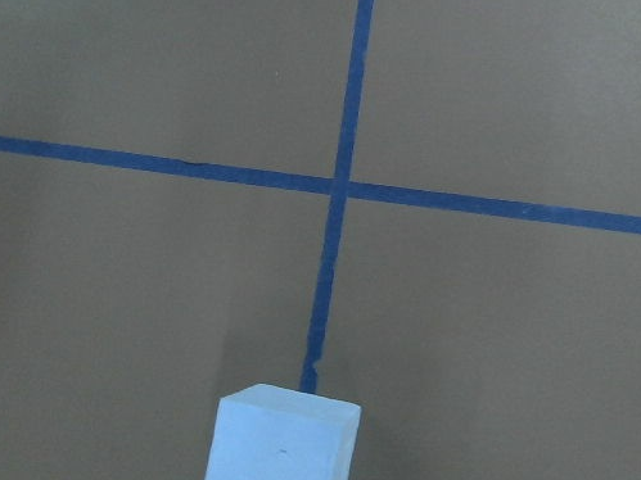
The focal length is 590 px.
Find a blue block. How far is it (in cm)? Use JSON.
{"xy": [283, 442], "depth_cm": 26.6}
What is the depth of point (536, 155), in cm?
34.4
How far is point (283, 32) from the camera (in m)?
0.38
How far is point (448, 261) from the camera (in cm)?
33.9
